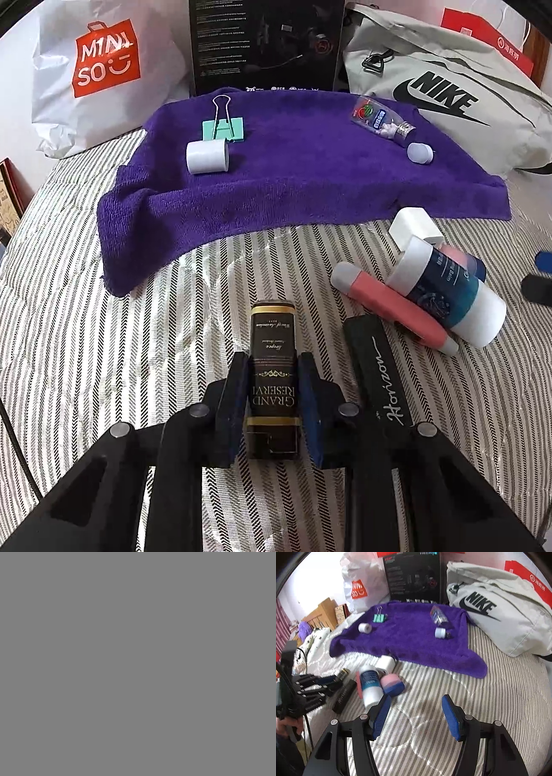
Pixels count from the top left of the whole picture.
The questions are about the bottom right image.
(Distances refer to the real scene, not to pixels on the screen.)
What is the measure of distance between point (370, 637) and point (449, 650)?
20.9 cm

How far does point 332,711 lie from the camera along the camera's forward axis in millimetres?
158

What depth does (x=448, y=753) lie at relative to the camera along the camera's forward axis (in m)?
0.11

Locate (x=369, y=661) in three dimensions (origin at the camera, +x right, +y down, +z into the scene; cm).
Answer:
(-10.6, -1.8, 22.4)

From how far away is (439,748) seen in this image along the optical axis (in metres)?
0.12

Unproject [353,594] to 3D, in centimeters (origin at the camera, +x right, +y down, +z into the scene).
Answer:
(-25.7, -30.5, 29.5)

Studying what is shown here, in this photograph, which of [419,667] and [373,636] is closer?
[419,667]

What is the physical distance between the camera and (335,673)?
21.4 centimetres

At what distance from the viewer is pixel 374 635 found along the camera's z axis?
269mm

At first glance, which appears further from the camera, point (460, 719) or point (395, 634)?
point (395, 634)

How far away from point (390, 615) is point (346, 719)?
326 millimetres

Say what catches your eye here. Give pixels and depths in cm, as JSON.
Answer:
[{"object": "white bottle", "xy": [371, 688], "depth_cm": 14.8}]

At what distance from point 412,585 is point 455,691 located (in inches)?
14.81

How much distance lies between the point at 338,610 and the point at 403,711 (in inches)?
35.48

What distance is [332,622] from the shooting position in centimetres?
62.0

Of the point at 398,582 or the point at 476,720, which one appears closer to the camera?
the point at 476,720

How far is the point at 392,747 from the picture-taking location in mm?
125

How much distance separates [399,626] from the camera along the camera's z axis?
278mm
